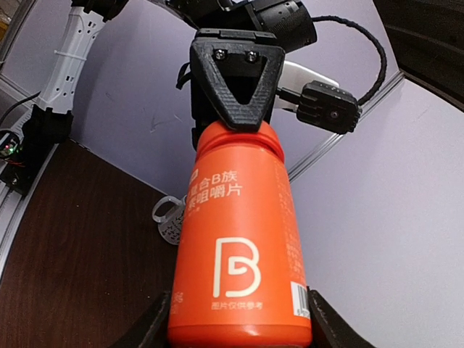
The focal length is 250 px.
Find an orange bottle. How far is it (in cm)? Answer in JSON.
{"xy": [239, 291], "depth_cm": 6.6}
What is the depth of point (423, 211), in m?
0.558
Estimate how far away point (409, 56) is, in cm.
242.3
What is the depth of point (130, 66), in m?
0.562
